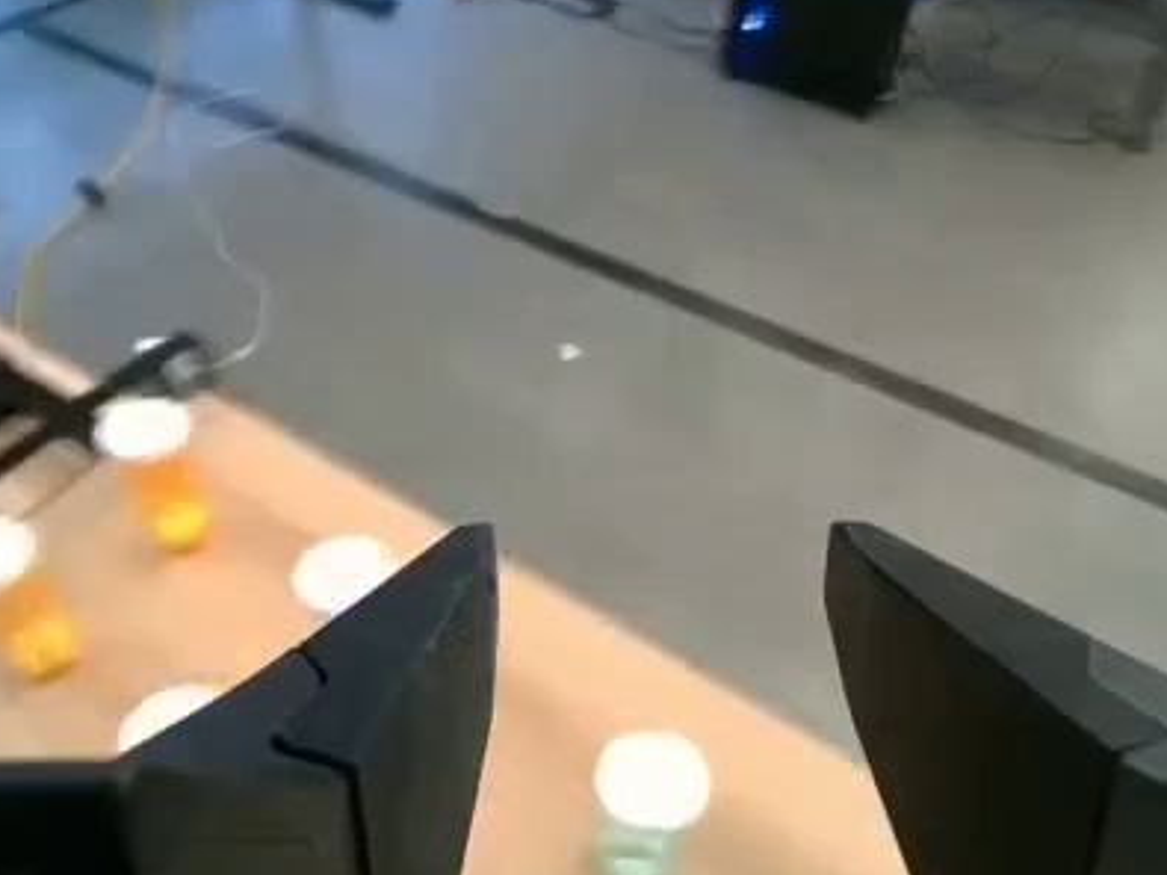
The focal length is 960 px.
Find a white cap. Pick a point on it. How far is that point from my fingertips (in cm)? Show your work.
Where the fingertips would meet: at (680, 561), depth: about 10.9 cm
White cap: at (648, 775), depth: about 25.2 cm
Ahead = object depth - fingertip depth = 25.2 - 10.9 = 14.3 cm
Right of the fingertips: about 0.5 cm
Down from the fingertips: about 8.1 cm
Distance = sqrt(ahead^2 + right^2 + down^2) = sqrt(14.3^2 + 0.5^2 + 8.1^2) = 16.4 cm
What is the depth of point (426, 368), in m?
1.833
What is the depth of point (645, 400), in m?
1.810
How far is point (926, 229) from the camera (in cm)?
225.3
